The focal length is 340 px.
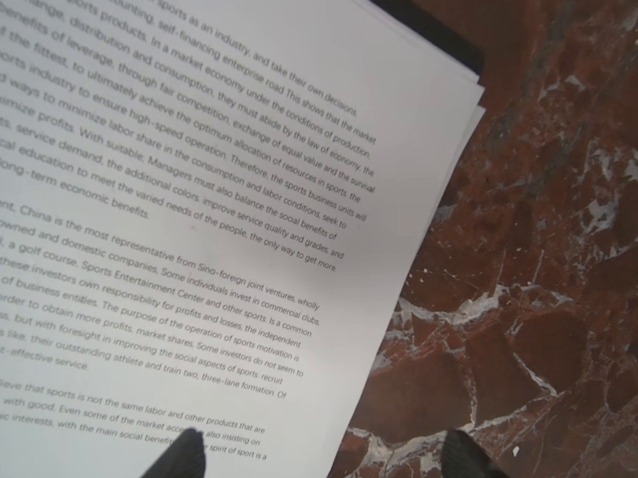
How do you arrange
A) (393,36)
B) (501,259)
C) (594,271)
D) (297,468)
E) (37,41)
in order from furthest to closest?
(594,271)
(501,259)
(297,468)
(393,36)
(37,41)

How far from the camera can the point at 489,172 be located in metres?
0.184

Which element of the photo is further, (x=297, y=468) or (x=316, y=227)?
(x=297, y=468)

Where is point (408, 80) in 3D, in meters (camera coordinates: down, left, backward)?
(-0.066, -0.040, -0.155)

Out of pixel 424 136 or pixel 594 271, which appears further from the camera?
pixel 594 271

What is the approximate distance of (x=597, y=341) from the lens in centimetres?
23.5

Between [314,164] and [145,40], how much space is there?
7.5cm

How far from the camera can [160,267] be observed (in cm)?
14.0

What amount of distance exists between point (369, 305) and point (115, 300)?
4.42 inches

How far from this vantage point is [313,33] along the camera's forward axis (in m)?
0.142

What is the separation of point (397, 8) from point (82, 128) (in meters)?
0.136

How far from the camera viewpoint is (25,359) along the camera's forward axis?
132 mm

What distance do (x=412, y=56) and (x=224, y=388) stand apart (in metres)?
0.164

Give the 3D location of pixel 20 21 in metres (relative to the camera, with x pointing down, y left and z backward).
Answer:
(-0.067, 0.097, -0.114)

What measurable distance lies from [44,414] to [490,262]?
225 mm

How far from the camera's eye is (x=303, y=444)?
175mm

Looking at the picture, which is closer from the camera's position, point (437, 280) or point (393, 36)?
point (393, 36)

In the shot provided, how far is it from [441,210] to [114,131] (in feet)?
0.495

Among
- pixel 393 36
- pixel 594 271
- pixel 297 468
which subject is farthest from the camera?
pixel 594 271

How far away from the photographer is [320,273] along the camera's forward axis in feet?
0.526

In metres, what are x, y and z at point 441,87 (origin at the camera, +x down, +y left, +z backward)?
(-0.065, -0.056, -0.158)

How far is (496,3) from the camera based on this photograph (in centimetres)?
16.8

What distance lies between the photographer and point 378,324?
0.174 m
